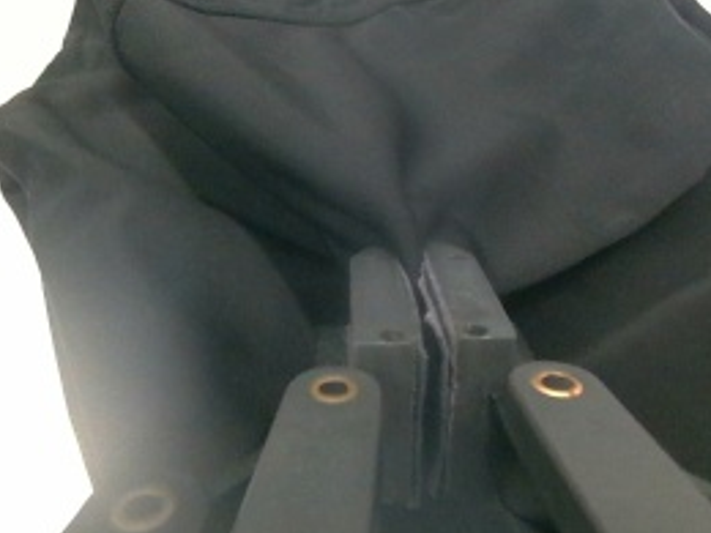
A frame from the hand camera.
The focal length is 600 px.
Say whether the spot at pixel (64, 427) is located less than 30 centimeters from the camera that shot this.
Yes.
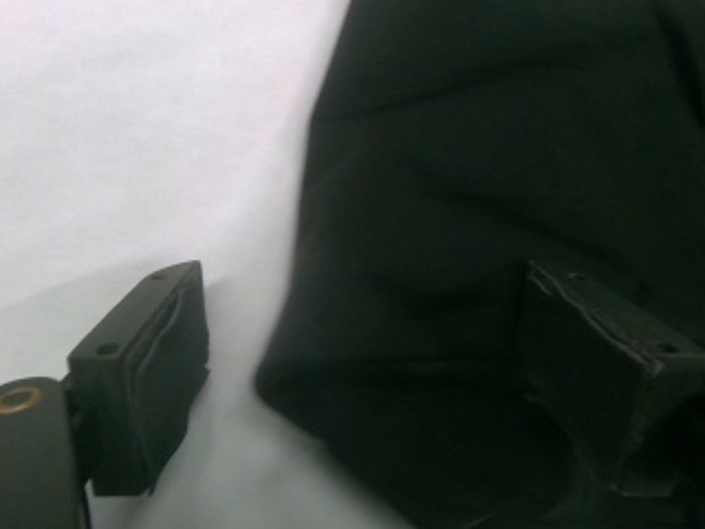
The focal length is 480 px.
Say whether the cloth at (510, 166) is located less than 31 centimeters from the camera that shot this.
Yes.
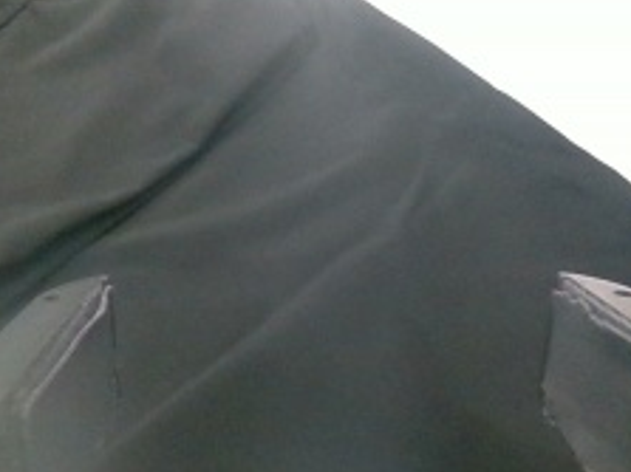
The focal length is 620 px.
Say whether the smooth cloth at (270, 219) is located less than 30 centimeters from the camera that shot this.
Yes.
